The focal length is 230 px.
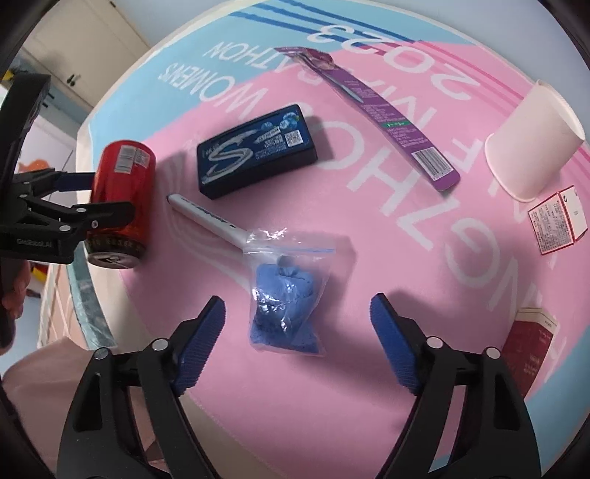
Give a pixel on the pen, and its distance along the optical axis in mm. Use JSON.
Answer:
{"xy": [206, 217], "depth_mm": 160}

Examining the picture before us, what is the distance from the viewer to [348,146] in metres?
0.159

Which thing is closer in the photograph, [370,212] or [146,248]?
[370,212]

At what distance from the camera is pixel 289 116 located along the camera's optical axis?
0.497ft

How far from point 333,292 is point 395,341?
0.201 ft

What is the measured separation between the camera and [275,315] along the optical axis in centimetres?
12.0

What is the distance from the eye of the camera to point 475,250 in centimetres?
12.0

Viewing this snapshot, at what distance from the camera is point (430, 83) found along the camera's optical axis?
0.158 metres

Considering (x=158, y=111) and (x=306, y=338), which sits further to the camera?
(x=158, y=111)

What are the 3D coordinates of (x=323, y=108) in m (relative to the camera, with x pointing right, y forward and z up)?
(0.023, 0.173, 0.115)

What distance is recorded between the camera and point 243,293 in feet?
0.489

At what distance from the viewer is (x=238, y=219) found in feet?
0.537

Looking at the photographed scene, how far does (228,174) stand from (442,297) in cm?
16.8

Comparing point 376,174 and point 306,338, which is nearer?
point 306,338

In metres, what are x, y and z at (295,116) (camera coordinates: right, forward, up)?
(-0.002, 0.150, 0.091)

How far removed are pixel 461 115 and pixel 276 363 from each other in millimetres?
258

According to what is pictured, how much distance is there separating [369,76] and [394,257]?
17.9 centimetres

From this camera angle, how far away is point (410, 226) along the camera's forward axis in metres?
0.135
